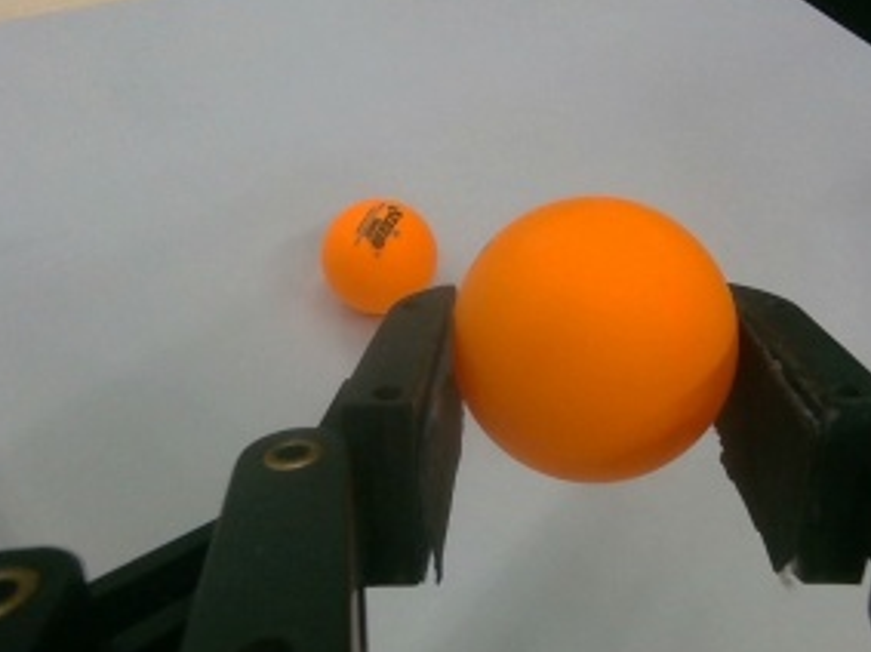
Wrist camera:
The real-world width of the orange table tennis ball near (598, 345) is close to 3 centimetres.
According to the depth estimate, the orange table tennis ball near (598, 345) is 7 centimetres from the camera.
